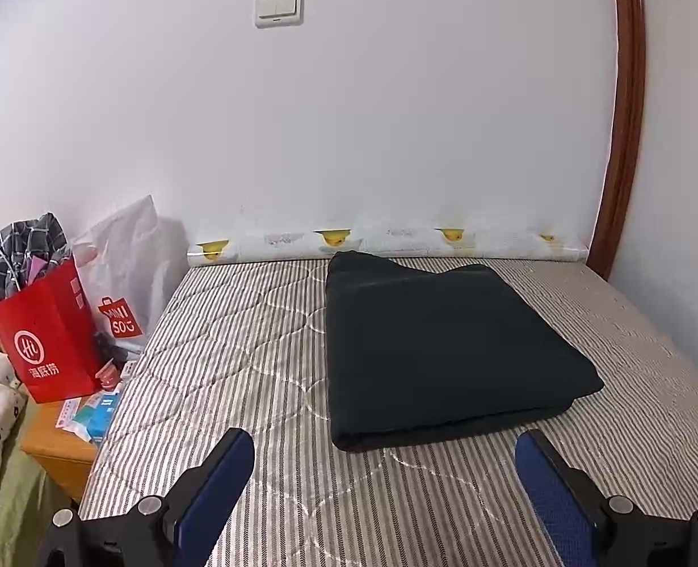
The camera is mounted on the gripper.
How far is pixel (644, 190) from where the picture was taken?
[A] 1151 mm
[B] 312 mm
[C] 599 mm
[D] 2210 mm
[C]

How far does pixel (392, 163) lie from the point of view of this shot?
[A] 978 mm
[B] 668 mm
[B]

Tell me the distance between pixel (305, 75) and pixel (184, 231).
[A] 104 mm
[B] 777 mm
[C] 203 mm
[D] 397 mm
[D]

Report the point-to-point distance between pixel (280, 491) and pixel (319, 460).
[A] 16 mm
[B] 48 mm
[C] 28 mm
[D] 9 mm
[B]

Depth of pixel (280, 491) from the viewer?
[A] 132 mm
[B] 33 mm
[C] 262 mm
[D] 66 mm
[C]

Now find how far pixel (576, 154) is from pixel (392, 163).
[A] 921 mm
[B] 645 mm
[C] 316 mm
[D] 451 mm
[D]

